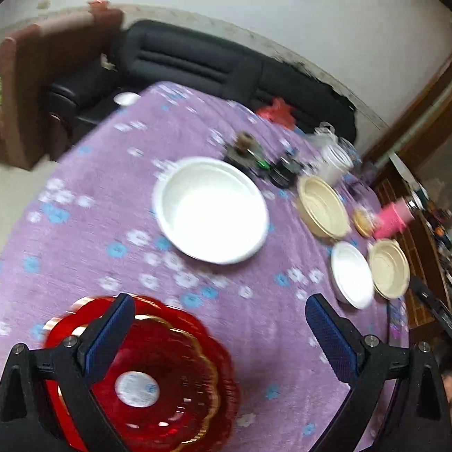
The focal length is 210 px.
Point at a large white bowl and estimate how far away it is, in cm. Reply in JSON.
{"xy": [211, 210], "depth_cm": 31.9}
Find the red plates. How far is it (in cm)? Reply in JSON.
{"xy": [148, 375], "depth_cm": 18.5}
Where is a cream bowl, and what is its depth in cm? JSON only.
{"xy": [322, 206], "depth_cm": 45.9}
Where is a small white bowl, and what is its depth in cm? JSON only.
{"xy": [352, 274], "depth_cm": 37.4}
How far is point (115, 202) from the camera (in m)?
0.272
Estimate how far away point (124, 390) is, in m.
0.166
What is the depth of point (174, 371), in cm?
19.4
